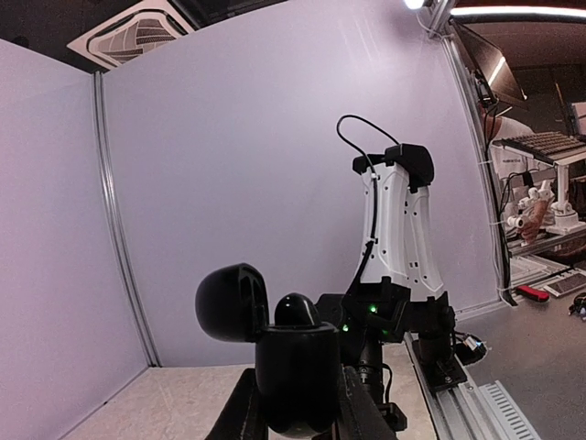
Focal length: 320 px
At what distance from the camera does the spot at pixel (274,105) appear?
31.1 inches.

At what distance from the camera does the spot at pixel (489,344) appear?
21.2 inches.

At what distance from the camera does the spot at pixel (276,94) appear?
30.9 inches.

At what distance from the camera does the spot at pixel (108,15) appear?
76.0 inches.

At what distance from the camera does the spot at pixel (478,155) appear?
27.8 inches.

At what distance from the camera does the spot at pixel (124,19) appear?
77.5 inches.

